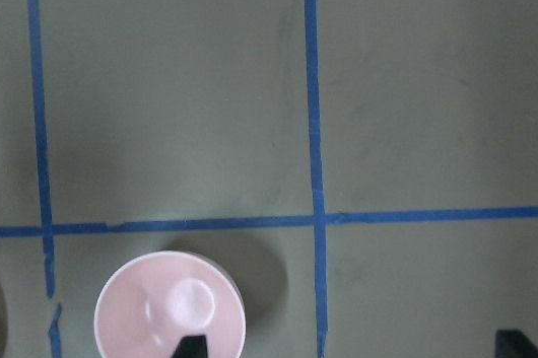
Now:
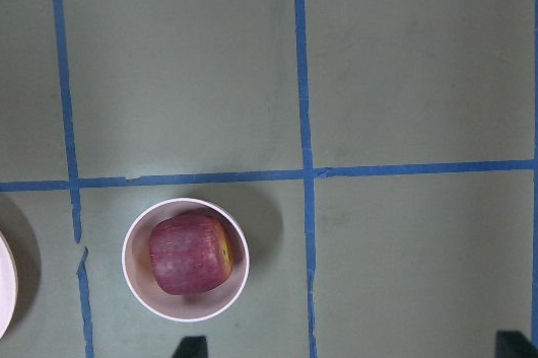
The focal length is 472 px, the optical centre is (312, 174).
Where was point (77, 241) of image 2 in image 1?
[50, 296]
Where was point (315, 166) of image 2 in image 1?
[327, 211]
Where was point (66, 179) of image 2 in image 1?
[38, 224]
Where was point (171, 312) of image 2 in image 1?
out of view
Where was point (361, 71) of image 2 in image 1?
[382, 101]
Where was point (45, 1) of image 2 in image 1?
[20, 21]
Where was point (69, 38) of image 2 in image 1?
[46, 62]
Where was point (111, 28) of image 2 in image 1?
[93, 52]
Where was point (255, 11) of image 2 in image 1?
[258, 32]
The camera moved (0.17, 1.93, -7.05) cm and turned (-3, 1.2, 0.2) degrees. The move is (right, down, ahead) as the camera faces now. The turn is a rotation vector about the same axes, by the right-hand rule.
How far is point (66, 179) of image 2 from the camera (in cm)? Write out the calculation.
Match in image 1: (38, 224)
Lens distortion: small
With the camera's turn undone = (38, 224) rotated by (3, -1.2, -0.2) degrees = (26, 201)
Parallax in x = 26 - 66 = -40 px
Pixels from centre = 26 - 312 = -286 px
Depth = (focal length · move right - pixels from centre · move ahead) / parallax = (472 · 0.17 - (-286) · (-7.05)) / (-40) = (80.24 - 2016.3) / (-40) = -1936.06 / (-40) = 48.4 cm
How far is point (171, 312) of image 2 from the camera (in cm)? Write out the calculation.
Match in image 1: out of view, so can't triangulate
Depth ≈ 45.1 cm
